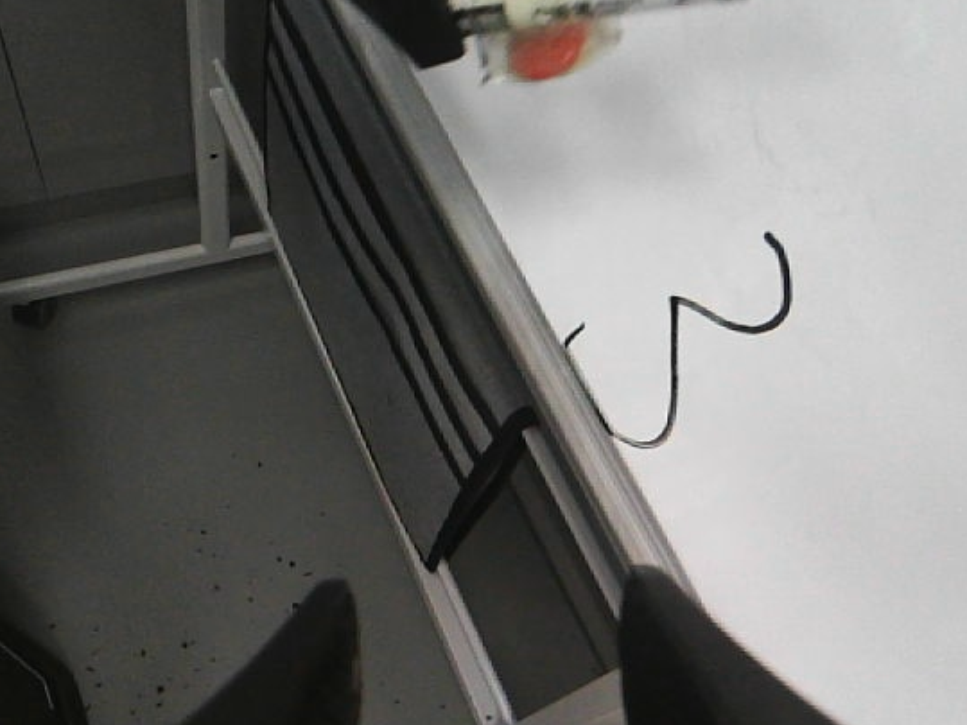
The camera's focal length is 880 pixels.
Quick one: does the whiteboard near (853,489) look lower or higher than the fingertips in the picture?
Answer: higher
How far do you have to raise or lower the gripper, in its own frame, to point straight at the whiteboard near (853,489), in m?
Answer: 0.063 meters down
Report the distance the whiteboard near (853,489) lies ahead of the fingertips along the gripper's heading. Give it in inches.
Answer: 6.7 inches
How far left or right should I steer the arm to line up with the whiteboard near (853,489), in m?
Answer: 0.123 meters right
